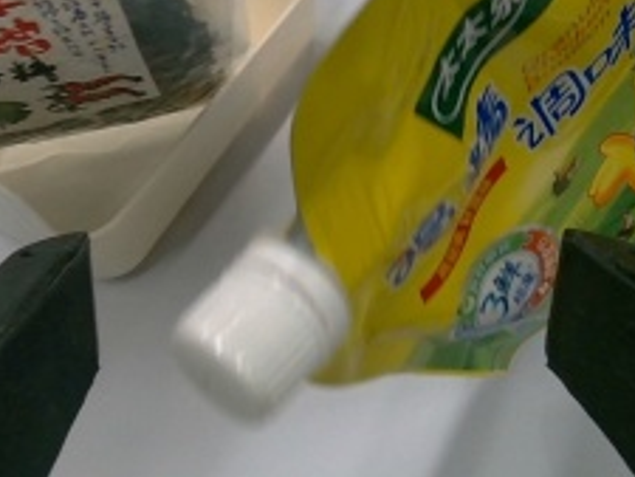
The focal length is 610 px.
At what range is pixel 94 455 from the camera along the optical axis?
25.4 centimetres

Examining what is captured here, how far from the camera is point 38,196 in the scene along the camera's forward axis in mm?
327

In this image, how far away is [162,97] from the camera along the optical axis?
0.28 meters

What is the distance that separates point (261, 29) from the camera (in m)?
0.40

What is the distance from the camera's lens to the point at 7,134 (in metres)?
0.26

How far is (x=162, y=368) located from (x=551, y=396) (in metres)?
0.17

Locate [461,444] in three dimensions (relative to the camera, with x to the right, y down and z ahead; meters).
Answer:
(0.057, 0.082, 0.251)

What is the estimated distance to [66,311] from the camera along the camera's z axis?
0.274 ft

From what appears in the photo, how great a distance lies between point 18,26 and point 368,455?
20.4cm

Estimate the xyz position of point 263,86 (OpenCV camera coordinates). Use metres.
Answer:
(-0.031, -0.085, 0.341)

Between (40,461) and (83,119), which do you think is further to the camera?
(83,119)

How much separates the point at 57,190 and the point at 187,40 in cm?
14.6

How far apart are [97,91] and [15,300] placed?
19.5 cm

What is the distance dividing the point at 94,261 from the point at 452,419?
0.558 feet

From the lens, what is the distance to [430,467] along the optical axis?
9.73 inches

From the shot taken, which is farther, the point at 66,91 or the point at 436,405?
the point at 436,405

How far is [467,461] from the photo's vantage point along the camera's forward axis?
0.813ft

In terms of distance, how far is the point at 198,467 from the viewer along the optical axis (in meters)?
0.25

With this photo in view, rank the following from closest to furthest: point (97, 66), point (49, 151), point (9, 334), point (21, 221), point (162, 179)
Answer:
point (9, 334) → point (97, 66) → point (21, 221) → point (162, 179) → point (49, 151)

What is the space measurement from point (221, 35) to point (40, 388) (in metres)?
0.20

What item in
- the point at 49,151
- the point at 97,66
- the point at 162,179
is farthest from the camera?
the point at 49,151

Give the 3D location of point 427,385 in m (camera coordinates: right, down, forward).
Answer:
(0.046, 0.062, 0.265)

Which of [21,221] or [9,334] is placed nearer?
[9,334]
